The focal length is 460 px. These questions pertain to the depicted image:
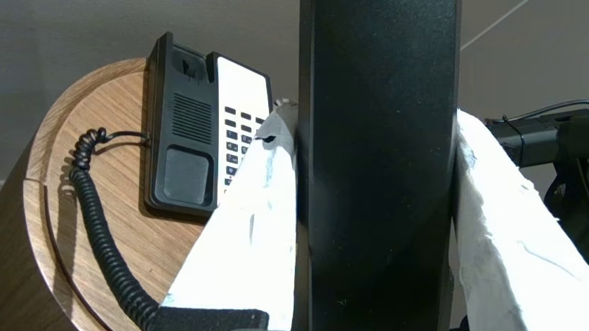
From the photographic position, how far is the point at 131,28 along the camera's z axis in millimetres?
621

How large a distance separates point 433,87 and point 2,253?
1.389ft

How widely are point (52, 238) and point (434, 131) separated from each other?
38.2 centimetres

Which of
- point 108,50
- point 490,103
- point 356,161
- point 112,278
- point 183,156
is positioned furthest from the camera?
point 490,103

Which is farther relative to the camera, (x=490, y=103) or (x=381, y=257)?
(x=490, y=103)

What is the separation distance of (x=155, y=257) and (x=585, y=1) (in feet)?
3.093

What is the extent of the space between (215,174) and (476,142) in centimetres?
42.1

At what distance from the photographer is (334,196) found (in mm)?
107

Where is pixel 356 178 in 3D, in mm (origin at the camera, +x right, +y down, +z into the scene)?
(15, 3, 107)

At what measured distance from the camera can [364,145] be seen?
0.346ft

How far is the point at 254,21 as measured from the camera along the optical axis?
707mm

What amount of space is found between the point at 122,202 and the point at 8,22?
0.871 feet

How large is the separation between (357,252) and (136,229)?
39.1 cm

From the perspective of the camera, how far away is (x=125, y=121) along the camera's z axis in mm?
506

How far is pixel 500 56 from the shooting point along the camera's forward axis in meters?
1.006

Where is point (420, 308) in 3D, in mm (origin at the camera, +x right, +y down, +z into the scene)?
(31, 35, 113)

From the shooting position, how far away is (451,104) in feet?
0.340

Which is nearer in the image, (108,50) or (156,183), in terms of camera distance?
(156,183)

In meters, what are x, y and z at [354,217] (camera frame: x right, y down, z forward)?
(0.015, 0.012, 0.108)

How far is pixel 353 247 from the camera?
0.109 metres

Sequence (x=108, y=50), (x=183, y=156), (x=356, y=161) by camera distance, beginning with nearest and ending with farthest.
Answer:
1. (x=356, y=161)
2. (x=183, y=156)
3. (x=108, y=50)

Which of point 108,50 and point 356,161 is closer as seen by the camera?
point 356,161

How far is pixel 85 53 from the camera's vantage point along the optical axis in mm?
633
